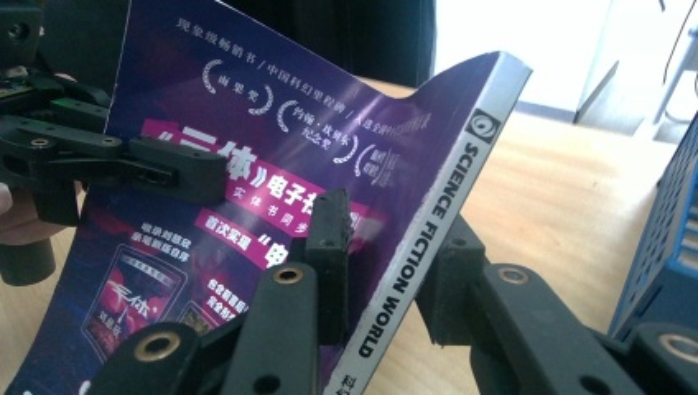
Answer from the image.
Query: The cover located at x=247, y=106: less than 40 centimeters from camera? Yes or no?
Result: yes
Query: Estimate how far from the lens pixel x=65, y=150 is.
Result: The depth is 14.4 centimeters.
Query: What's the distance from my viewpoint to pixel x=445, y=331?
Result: Pixel x=445, y=331 sits about 7.6 centimeters away.
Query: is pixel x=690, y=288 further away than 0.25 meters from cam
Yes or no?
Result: no
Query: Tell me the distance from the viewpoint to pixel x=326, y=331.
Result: Estimated at 7.6 centimeters.
